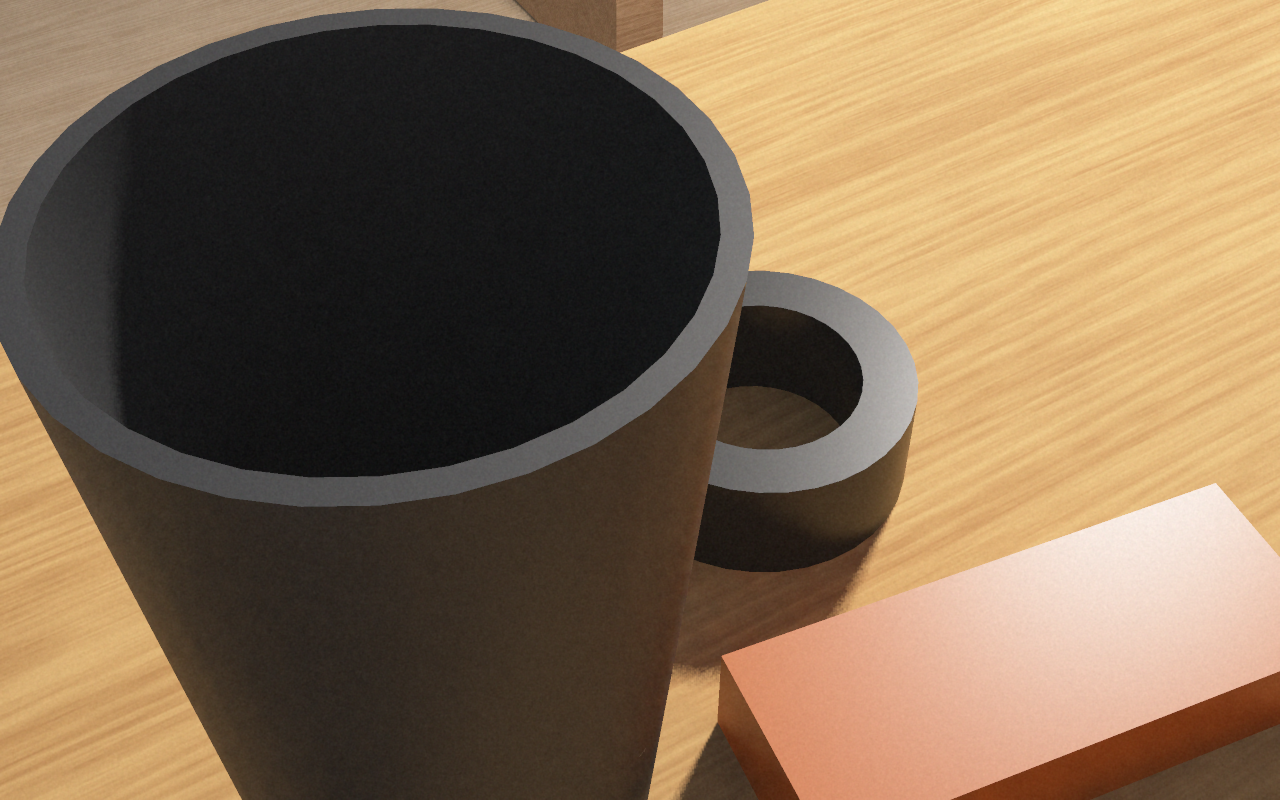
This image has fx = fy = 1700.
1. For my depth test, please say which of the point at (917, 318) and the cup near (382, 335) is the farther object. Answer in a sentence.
In this photo, of the point at (917, 318) and the cup near (382, 335), the more distant one is the point at (917, 318).
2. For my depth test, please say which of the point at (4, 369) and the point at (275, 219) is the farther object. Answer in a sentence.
In this photo, of the point at (4, 369) and the point at (275, 219), the more distant one is the point at (4, 369).
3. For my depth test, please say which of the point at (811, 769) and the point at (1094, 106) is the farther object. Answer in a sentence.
In this photo, of the point at (811, 769) and the point at (1094, 106), the more distant one is the point at (1094, 106).
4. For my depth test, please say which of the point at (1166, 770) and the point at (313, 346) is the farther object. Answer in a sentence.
In this photo, of the point at (1166, 770) and the point at (313, 346), the more distant one is the point at (1166, 770).
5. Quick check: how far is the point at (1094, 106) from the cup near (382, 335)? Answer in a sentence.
A straight line from the point at (1094, 106) to the cup near (382, 335) would be 20.0 cm long.
